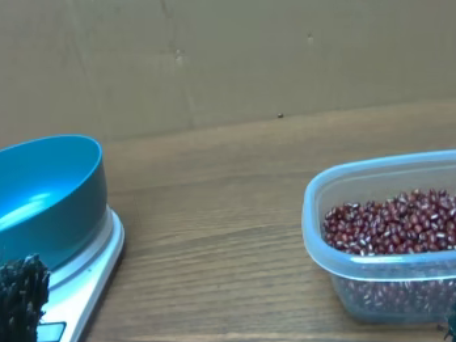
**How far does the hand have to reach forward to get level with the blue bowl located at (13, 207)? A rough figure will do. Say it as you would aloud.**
twenty-eight centimetres

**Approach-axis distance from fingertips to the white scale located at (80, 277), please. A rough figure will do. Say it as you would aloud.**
twenty centimetres

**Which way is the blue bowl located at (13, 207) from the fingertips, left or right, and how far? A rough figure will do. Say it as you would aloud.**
twenty-five centimetres to the left

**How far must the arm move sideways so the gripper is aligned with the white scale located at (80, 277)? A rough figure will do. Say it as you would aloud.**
fifteen centimetres to the left

